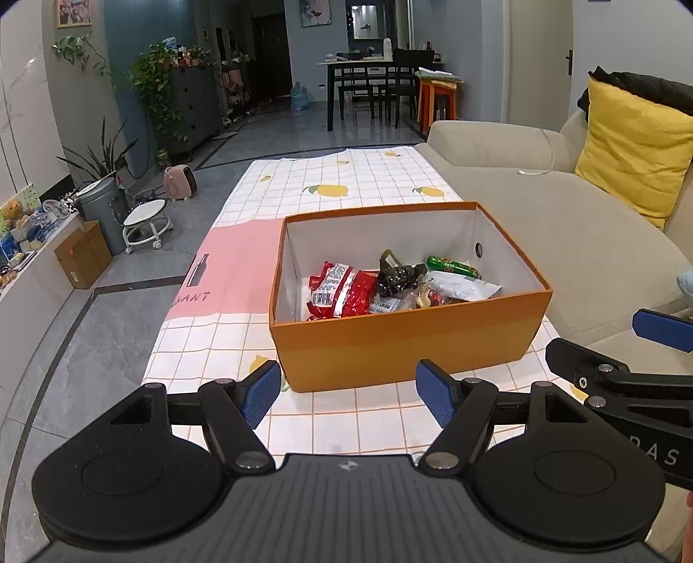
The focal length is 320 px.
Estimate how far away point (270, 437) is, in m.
0.305
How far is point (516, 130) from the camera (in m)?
0.985
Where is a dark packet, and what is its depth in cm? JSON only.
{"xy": [398, 275], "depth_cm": 42.3}
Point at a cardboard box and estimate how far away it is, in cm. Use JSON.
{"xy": [82, 255], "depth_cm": 115.7}
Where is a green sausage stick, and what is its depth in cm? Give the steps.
Position in the image: (452, 266)
Opposite edges: (424, 261), (478, 271)
Span in the image = √((478 - 424)² + (271 - 261)²) = 55 px
True span ≈ 8.3 cm
Distance from the camera = focal length · true span / span in the image = 320 · 8.3 / 55 = 48.3 cm
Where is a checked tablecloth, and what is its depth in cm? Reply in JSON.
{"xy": [337, 186], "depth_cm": 77.8}
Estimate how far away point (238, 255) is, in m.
0.567
